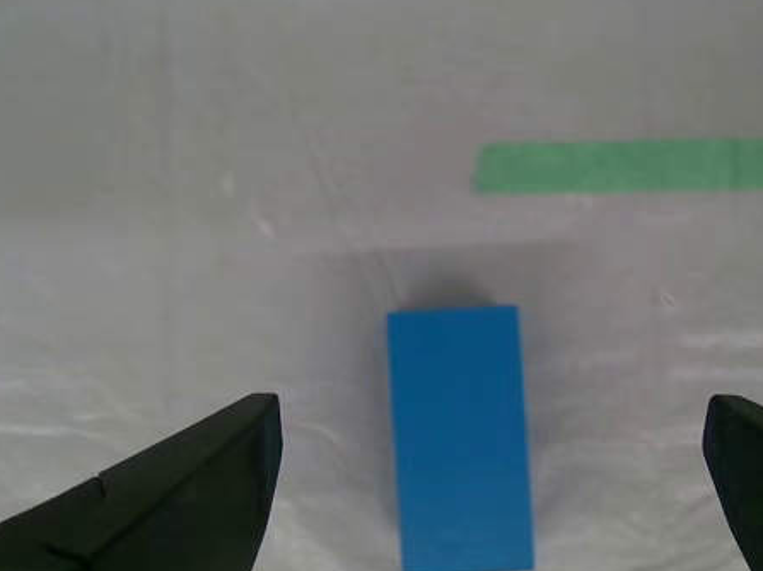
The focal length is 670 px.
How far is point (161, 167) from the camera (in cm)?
23.5
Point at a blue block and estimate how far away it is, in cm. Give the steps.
Location: (454, 358)
Opposite edges: (396, 445), (526, 437)
Size in pixels = sqrt((526 - 396)^2 + (445 - 437)^2) = 130 px
Real size: about 3.8 cm
Depth = focal length * real size / size in pixels = 670 * 3.8 / 130 = 19.6 cm
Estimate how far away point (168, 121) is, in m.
0.235
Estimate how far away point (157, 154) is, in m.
0.235
